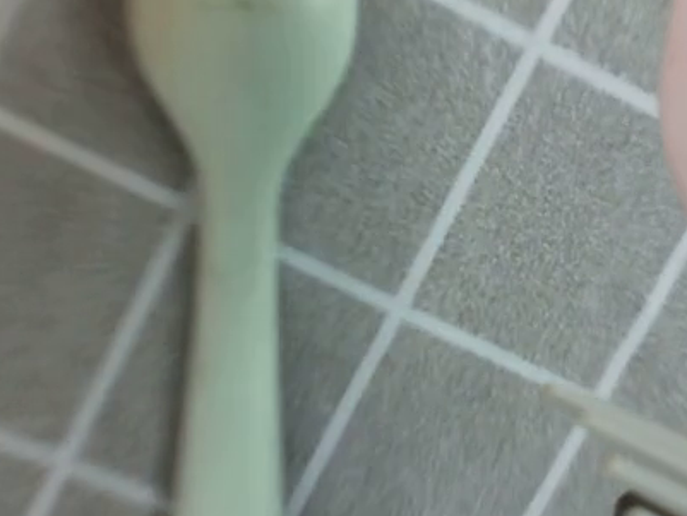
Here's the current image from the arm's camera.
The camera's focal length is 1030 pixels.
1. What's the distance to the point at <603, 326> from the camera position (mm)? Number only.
178
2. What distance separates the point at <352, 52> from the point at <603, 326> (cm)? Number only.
6
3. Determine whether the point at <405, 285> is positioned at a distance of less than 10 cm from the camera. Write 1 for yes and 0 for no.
0
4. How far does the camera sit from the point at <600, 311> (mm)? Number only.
177
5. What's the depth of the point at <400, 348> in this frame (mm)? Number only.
176
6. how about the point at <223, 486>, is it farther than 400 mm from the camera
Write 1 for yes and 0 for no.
0
